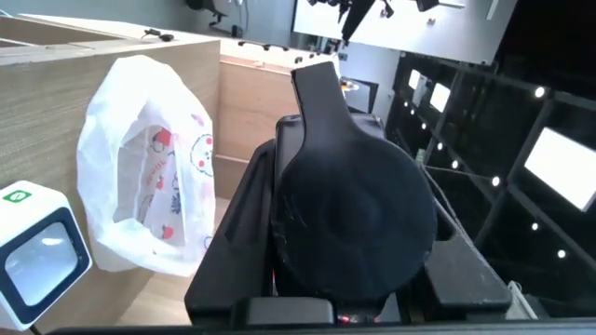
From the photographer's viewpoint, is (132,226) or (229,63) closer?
(132,226)

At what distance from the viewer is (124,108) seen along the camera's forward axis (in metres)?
0.39

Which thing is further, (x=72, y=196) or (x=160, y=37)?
(x=160, y=37)

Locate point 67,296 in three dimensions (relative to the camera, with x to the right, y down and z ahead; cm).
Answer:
(-33.3, 18.9, 43.5)

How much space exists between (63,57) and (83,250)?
22.7 cm

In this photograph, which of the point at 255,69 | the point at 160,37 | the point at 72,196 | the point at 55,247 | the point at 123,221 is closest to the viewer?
the point at 55,247

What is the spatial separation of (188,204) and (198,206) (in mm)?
18

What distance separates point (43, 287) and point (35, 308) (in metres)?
0.02

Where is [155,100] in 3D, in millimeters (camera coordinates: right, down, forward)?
(-234, -110, 498)

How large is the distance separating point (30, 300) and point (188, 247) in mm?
259

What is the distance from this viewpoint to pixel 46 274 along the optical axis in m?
0.31

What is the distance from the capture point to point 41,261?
30.4cm

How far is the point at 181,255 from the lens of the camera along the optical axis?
1.772ft

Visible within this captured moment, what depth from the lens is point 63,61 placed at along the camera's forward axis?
34.3 cm

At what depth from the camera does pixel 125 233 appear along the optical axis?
0.47 meters

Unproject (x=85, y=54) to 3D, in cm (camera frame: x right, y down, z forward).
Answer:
(-26.5, -14.1, 37.5)

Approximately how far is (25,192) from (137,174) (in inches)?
9.18

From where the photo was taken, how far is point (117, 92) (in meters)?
0.40

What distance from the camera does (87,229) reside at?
1.460ft

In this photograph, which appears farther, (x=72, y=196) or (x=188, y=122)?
(x=188, y=122)

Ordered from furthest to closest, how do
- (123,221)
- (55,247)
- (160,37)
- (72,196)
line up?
(160,37) > (123,221) > (72,196) > (55,247)

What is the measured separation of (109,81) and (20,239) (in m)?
0.23

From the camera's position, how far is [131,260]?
0.48m
